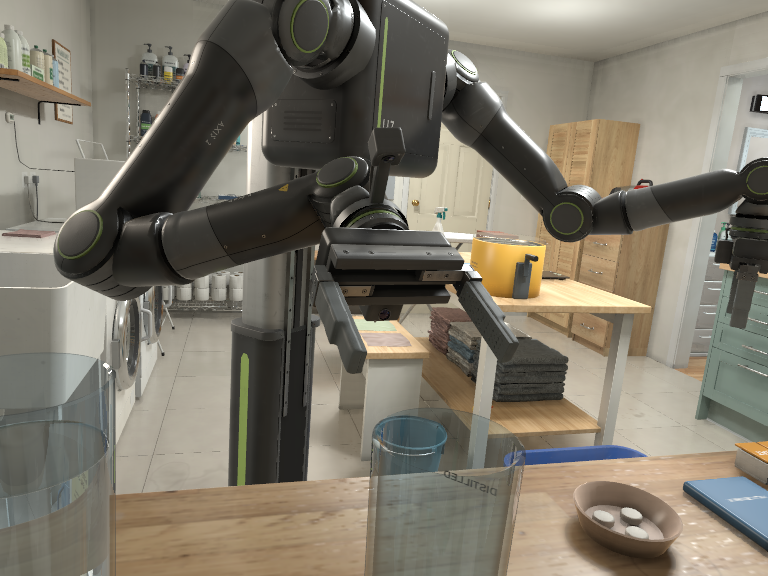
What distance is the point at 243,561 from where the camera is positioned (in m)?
0.414

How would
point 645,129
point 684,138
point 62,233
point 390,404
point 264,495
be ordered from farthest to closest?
point 645,129, point 684,138, point 390,404, point 62,233, point 264,495

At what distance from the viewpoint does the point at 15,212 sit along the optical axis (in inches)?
105.61

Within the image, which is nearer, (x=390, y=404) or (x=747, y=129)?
(x=390, y=404)

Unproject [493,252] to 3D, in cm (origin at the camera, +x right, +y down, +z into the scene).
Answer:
(40.9, -13.2, 203.9)

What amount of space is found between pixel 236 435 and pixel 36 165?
266.1 centimetres

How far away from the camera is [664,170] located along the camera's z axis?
13.630 ft

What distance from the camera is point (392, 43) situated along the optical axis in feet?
2.563

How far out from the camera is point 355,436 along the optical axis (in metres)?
2.590

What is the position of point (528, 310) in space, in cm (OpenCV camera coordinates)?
(52.2, 8.1, 197.2)

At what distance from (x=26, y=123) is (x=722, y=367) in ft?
12.749

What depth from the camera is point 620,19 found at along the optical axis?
12.306ft

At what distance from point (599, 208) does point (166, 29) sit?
13.518ft

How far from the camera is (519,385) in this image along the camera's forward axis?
95.77 inches

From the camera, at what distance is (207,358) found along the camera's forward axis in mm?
3480

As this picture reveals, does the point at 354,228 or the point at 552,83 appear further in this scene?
the point at 552,83

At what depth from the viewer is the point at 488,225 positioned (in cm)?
506.0

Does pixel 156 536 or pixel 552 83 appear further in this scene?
pixel 552 83

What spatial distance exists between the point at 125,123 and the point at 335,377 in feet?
8.440

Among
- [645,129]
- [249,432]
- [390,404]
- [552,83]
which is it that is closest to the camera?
[249,432]

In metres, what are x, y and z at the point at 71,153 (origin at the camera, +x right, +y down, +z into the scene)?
(-2.043, -0.879, 3.570)

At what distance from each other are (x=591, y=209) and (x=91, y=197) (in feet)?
8.051

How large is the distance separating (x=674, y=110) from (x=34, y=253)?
419.7 cm
